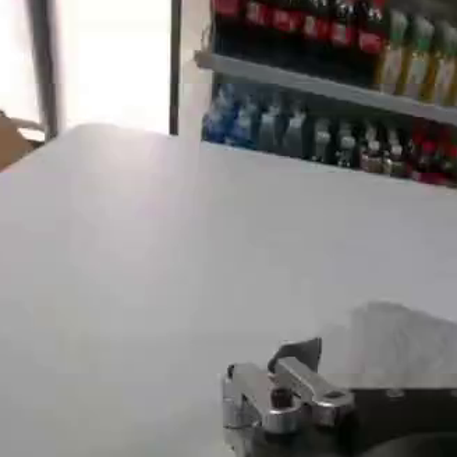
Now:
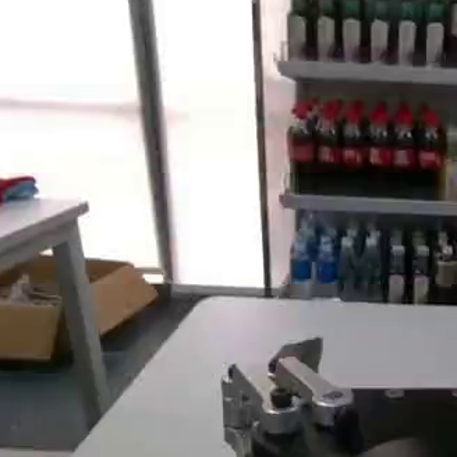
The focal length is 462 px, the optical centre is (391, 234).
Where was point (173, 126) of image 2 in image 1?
out of view
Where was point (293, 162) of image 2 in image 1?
[214, 15]
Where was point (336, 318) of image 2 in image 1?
[252, 166]
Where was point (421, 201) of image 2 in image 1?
[354, 87]
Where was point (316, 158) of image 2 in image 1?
[243, 15]
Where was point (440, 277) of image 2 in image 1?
hidden
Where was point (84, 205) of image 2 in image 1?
out of view
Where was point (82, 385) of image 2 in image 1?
out of view
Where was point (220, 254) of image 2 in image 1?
[118, 119]
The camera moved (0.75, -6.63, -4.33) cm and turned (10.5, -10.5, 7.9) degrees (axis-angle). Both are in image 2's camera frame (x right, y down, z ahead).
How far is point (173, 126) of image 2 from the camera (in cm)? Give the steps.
Match in image 1: out of view, so can't triangulate
Depth by eye ≈ 187.9 cm
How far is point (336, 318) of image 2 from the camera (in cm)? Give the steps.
Match in image 1: (252, 166)
Lens distortion: small
With the camera's turn undone = (252, 166) rotated by (-10.5, 10.5, -7.9) degrees = (339, 265)
Shift in y = 265 - 318 = -53 px
Pixels from centre = 265 - 234 = 31 px
Depth = (focal length × move down - pixels from centre × move ahead) / shift = (462 × (-6.63) - 31 × (-4.33)) / (-53) = (-3063.06 - (-134.23)) / (-53) = -2928.83 / (-53) = 55.3 cm
